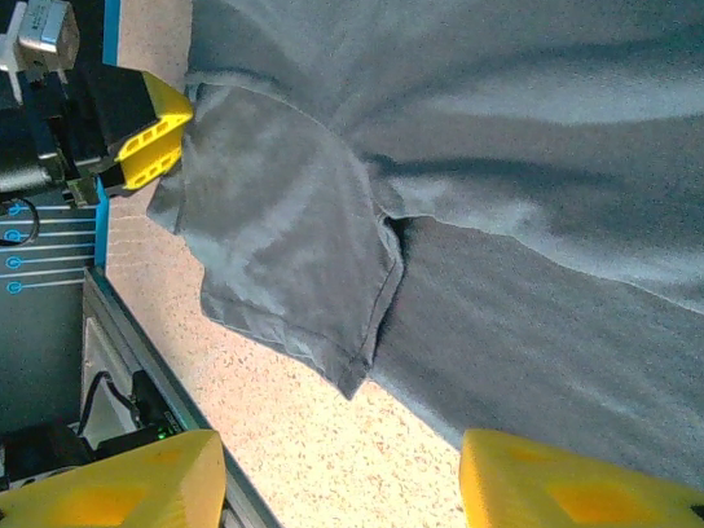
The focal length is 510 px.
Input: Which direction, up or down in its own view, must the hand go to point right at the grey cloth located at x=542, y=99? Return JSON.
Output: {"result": "up"}
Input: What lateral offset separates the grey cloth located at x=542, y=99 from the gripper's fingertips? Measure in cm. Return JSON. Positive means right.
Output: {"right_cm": 7.6}
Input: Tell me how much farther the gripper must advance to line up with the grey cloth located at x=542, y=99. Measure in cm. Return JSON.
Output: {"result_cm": 12.8}
